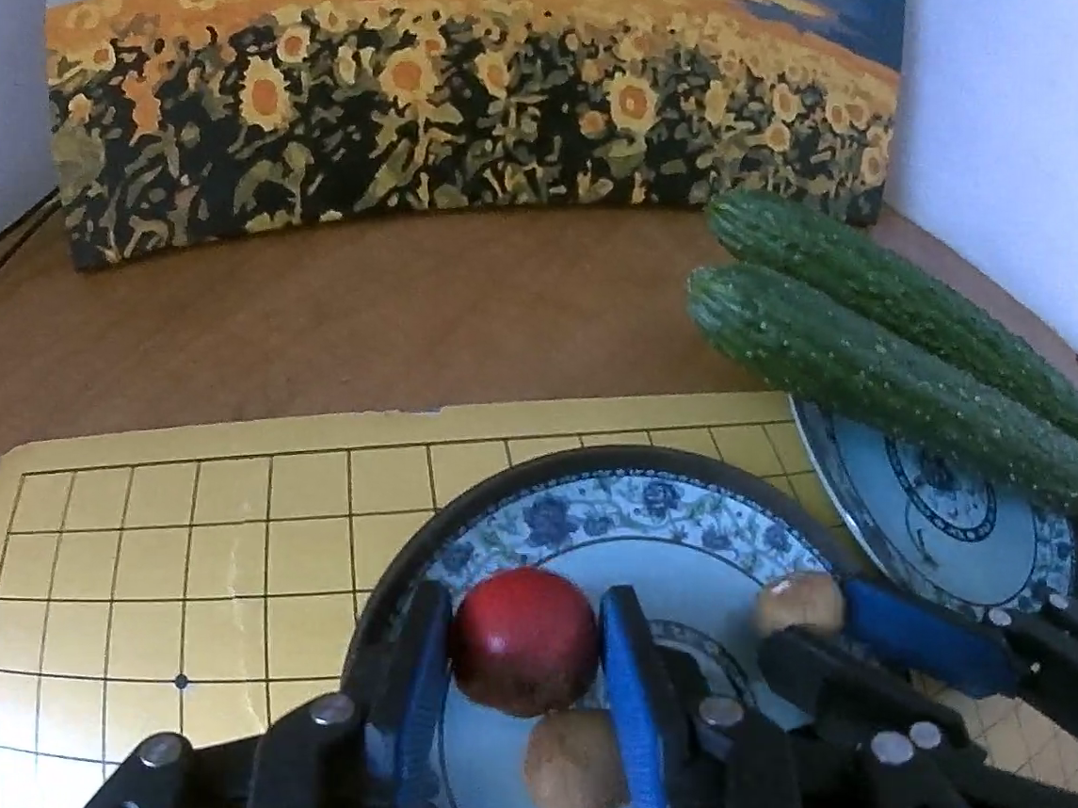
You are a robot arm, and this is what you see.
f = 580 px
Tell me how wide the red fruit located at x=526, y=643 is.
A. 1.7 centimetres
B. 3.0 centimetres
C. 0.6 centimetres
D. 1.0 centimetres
B. 3.0 centimetres

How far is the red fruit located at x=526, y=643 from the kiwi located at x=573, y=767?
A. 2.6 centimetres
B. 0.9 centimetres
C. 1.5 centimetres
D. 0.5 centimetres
A. 2.6 centimetres

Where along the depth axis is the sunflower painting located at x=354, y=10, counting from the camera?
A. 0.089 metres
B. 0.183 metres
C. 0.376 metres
B. 0.183 metres

